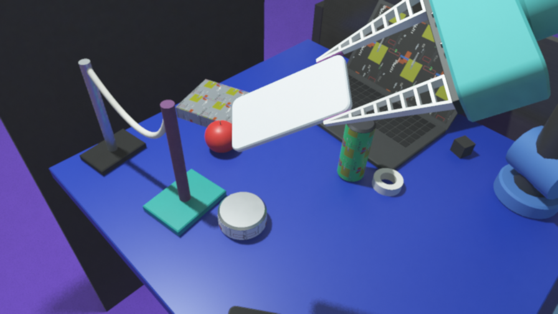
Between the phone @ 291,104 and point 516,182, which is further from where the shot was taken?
Point 516,182.

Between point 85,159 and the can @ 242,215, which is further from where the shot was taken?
Point 85,159.

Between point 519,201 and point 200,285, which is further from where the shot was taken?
Point 519,201.

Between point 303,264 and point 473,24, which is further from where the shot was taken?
Point 303,264.

